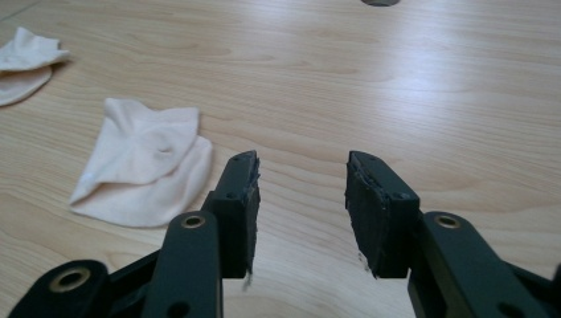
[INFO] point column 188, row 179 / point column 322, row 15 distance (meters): 0.258
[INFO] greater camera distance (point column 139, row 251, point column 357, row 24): point column 357, row 24
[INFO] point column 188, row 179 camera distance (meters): 0.204
